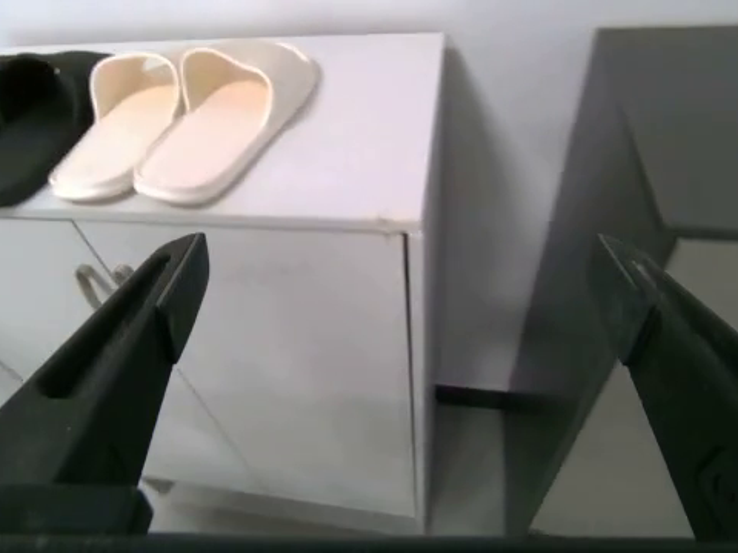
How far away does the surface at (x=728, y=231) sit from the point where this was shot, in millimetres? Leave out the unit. 306
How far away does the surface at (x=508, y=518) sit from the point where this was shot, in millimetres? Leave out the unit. 885
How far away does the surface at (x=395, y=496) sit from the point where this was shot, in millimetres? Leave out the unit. 759
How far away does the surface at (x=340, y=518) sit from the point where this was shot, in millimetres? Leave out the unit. 842
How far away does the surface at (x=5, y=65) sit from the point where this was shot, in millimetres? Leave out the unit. 451
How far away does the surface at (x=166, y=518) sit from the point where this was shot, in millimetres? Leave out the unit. 876
